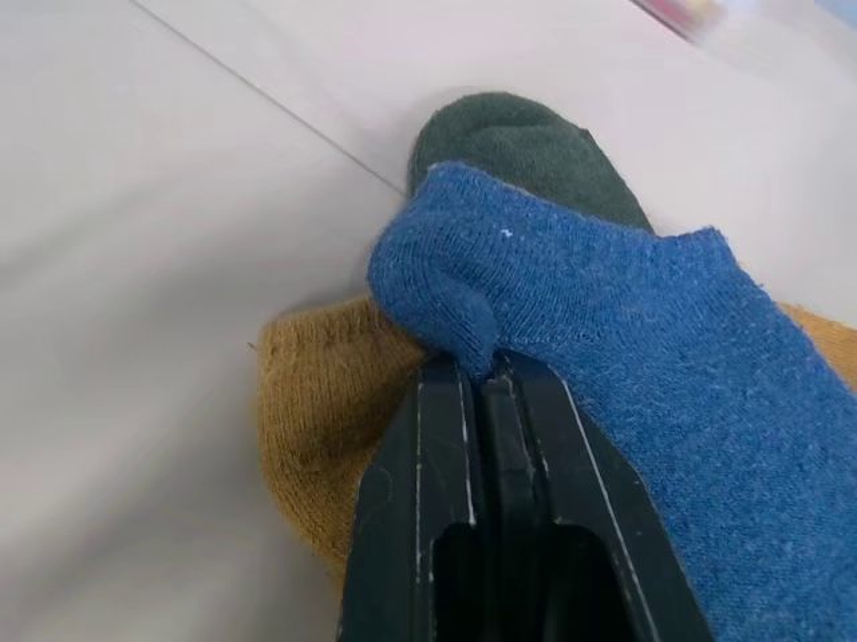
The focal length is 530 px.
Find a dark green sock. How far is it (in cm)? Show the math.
Position in the image: (522, 149)
Edge pixels: (416, 138), (612, 166)
Size in the image = √((612 − 416)² + (166 − 138)²) = 198 px
Physical size ≈ 6.0 cm
Depth = focal length × physical size / size in the image = 530 × 6.0 / 198 = 16.1 cm
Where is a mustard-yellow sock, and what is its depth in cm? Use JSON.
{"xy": [320, 401], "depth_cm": 9.3}
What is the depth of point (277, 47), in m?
0.158
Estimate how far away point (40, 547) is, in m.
0.084
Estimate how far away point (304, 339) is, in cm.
9.9
